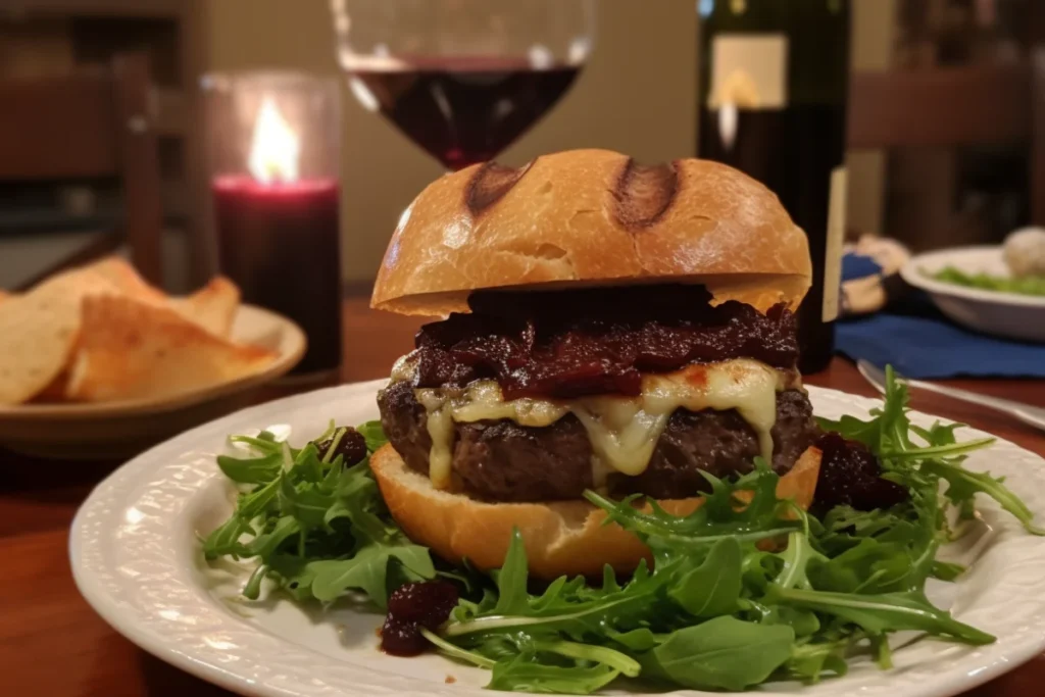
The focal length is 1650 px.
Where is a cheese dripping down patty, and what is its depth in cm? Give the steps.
Location: (611, 415)
Opposite edges: (430, 425), (799, 384)
Apparent size = √((799 - 430)² + (425 - 384)²) = 371 px
Real size ≈ 10.1 cm
Depth = focal length · real size / apparent size = 1650 · 10.1 / 371 = 44.9 cm
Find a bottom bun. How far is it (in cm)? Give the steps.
Location: (536, 524)
Opposite edges: (398, 520), (809, 505)
Apparent size = √((809 - 398)² + (520 - 505)²) = 411 px
Real size ≈ 11.1 cm
Depth = focal length · real size / apparent size = 1650 · 11.1 / 411 = 44.6 cm
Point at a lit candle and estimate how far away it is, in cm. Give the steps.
Location: (284, 231)
Opposite edges: (252, 83), (318, 378)
Apparent size = √((318 - 252)² + (378 - 83)²) = 302 px
Real size ≈ 12.6 cm
Depth = focal length · real size / apparent size = 1650 · 12.6 / 302 = 68.8 cm
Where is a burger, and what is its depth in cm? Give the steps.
Location: (588, 353)
Opposite edges: (375, 473), (800, 231)
Apparent size = √((800 - 375)² + (473 - 231)²) = 489 px
Real size ≈ 13.5 cm
Depth = focal length · real size / apparent size = 1650 · 13.5 / 489 = 45.6 cm
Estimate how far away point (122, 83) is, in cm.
87.0
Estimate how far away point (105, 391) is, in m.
0.554
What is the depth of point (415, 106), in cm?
67.7
